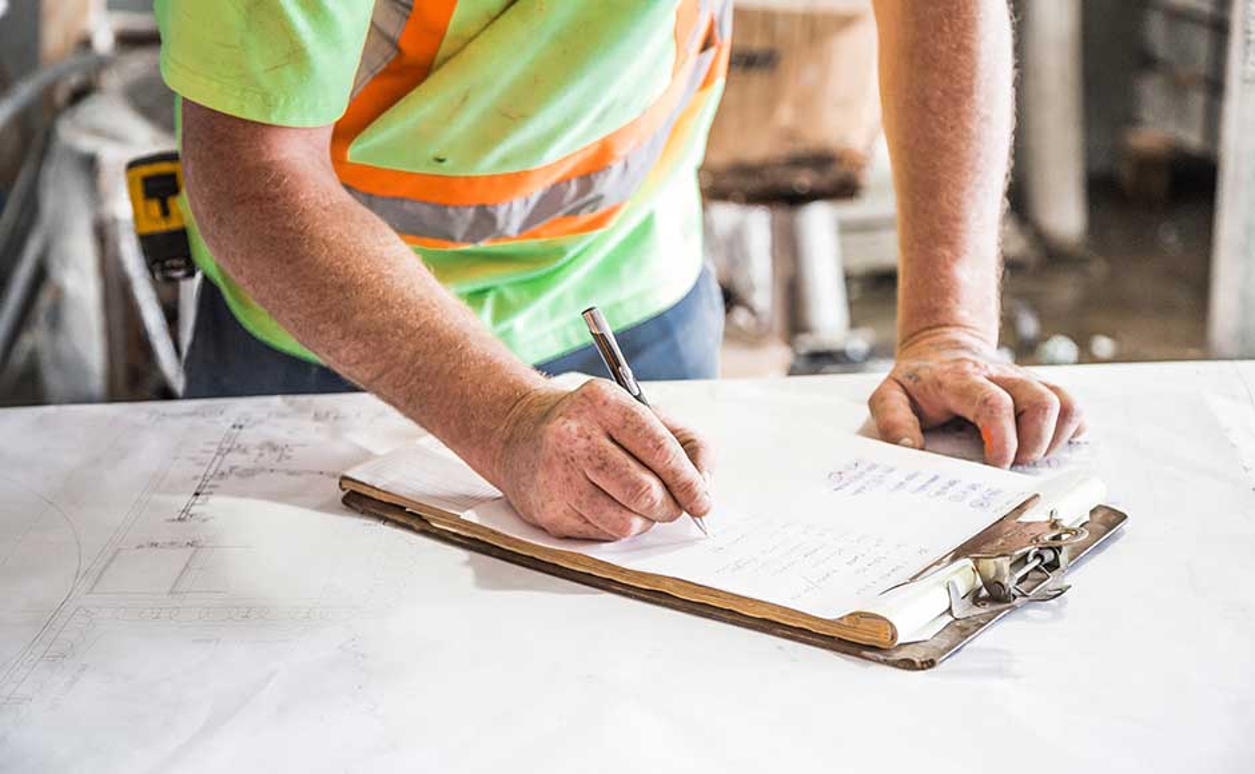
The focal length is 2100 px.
Estimate the distance from the camera to the ballpoint pen seen at <621, 368>. Measure in cm. around 105.1cm
Estimate the distance from the camera to the clipboard seen at <960, 597>. Measure in cm. around 92.7cm
Estimate the distance from the camera to the yellow tool seen at <160, 215>. Measure in cm. around 131.1cm
Estimate the distance from the camera to point <112, 477>. Measure in cm. around 112.5cm
